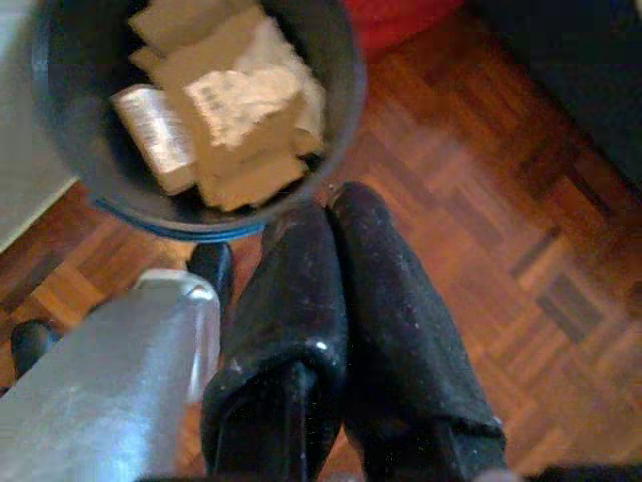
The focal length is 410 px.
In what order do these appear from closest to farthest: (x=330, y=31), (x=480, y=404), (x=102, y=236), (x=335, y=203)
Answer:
(x=480, y=404)
(x=335, y=203)
(x=330, y=31)
(x=102, y=236)

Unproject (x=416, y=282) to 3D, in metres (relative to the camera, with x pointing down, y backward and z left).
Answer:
(0.007, -0.062, -0.015)

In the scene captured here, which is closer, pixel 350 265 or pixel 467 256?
pixel 350 265

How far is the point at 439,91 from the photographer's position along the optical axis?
74.1 cm

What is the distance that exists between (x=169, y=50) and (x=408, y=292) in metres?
0.422

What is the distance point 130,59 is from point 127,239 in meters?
0.326

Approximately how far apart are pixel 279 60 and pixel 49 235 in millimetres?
496

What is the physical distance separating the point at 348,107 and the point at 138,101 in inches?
8.12

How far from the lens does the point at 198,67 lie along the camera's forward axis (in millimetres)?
399

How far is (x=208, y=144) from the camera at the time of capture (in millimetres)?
402

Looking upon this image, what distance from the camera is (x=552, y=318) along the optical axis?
2.552 feet

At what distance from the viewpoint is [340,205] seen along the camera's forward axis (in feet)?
0.265

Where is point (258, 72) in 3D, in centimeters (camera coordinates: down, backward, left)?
(-16.0, -39.7, 6.2)

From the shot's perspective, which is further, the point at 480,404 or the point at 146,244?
the point at 146,244

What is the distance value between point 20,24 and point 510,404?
913mm

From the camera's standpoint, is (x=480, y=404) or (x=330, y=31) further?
(x=330, y=31)

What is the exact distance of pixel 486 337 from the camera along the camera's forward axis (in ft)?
2.549

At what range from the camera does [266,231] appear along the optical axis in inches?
3.09

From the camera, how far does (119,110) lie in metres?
0.400

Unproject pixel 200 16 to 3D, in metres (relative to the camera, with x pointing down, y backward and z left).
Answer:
(-0.212, -0.392, 0.117)

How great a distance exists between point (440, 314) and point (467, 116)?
76.4 centimetres

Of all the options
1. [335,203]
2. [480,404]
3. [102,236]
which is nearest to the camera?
[480,404]

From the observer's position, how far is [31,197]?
531mm
